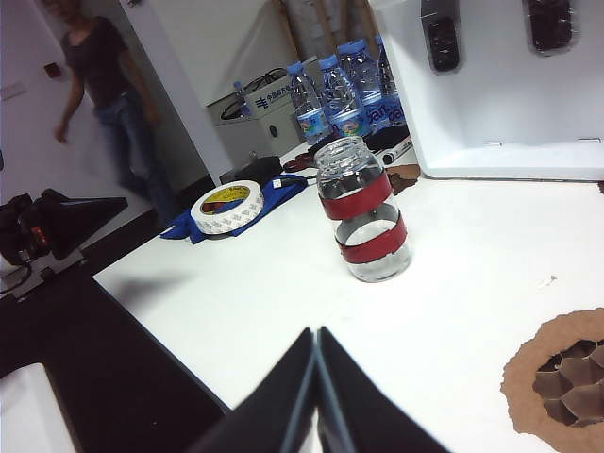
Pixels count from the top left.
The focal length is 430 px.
camera to point (120, 412) distance pls
Answer: 166.1 centimeters
whats closer to the camera the bottle at pixel (364, 209) or point (184, 59)
Answer: The bottle at pixel (364, 209)
As seen in the photo, which lies farther from the camera: point (219, 397) or point (405, 366)?
Answer: Point (219, 397)
